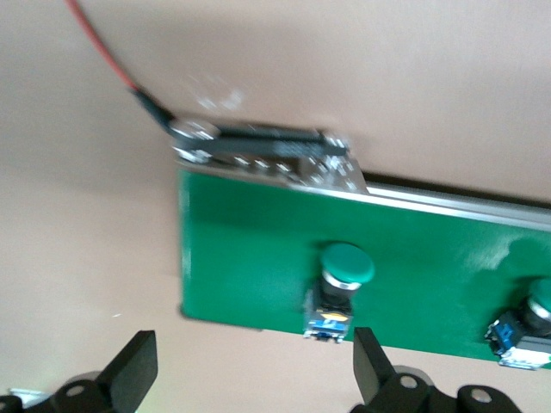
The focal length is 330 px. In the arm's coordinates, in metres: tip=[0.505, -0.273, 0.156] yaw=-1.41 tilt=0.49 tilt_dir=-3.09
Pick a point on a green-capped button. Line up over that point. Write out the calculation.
Green-capped button: pixel (345, 261)
Spot straight below the gripper: (271, 220)
Gap right in the image ≈ 0.055 m
Gap up in the image ≈ -0.027 m
Image right, in the arm's axes = (cos(yaw), sin(yaw)) = (cos(-1.41), sin(-1.41)) = (0.160, -0.987)
Image up, in the arm's axes = (-sin(yaw), cos(yaw)) = (0.987, 0.160)
Move = gap right × image right + gap up × image up = 0.055 × (0.160, -0.987) + (-0.027) × (0.987, 0.160) = (-0.018, -0.059) m
New position = tip + move = (0.505, -0.273) + (-0.018, -0.059) = (0.487, -0.332) m
Distance to move = √((-0.018)² + (-0.059)²) = 0.062 m
Already lined up (within 0.02 m)? 0.062 ≥ 0.02, so no
